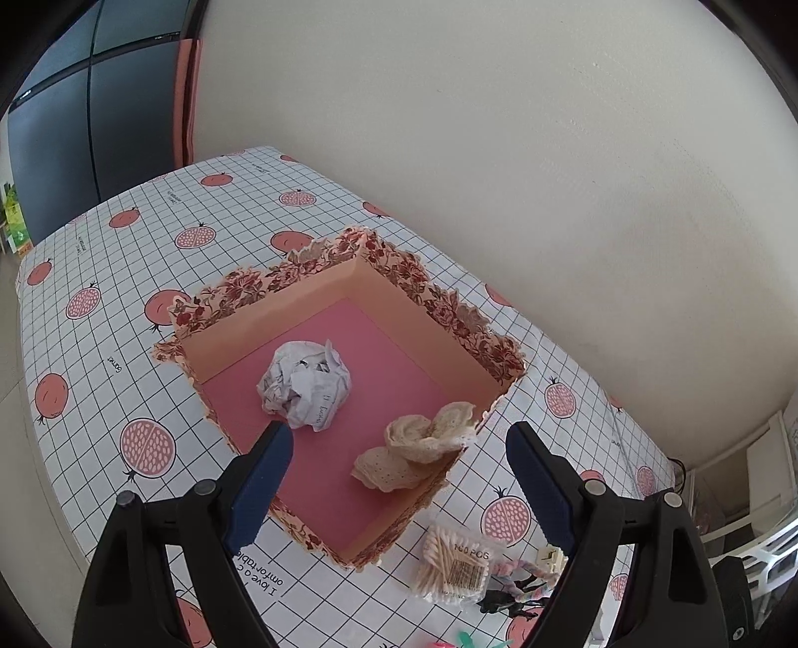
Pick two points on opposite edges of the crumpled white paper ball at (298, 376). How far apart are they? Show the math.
True size ≈ 7.4 cm
Edges: (271, 360), (342, 403)
Apparent size = √((342 − 271)² + (403 − 360)²) = 83 px
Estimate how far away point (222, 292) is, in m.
0.225
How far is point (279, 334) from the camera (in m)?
0.339
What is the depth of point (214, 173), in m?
0.516
